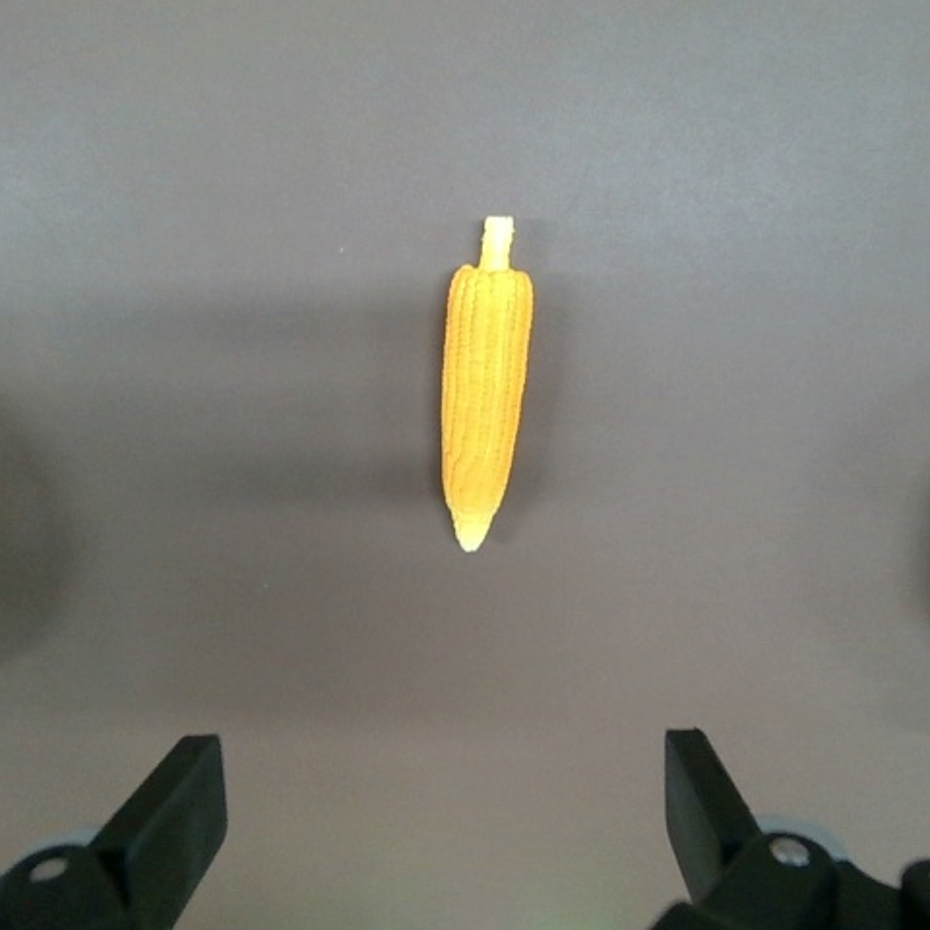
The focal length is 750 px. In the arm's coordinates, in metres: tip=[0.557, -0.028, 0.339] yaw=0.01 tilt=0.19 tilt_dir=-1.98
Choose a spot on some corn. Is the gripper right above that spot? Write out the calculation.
Corn: pixel (487, 388)
Where the gripper would land: (510, 426)
Offset right in the picture ~ -0.014 m
Offset up in the picture ~ 0.024 m
Picture right, in the arm's axes = (cos(yaw), sin(yaw)) = (cos(0.01), sin(0.01)) = (1.000, 0.010)
Picture up, in the arm's axes = (-sin(yaw), cos(yaw)) = (-0.010, 1.000)
Move = offset right * picture right + offset up * picture up = -0.014 * (1.000, 0.010) + 0.024 * (-0.010, 1.000) = (-0.014, 0.024) m
Target = tip + move = (0.557, -0.028) + (-0.014, 0.024) = (0.543, -0.004) m
Distance to move = sqrt((-0.014)**2 + 0.024**2) = 0.028 m
Lined up (within 0.02 m)? 0.028 >= 0.02, so no
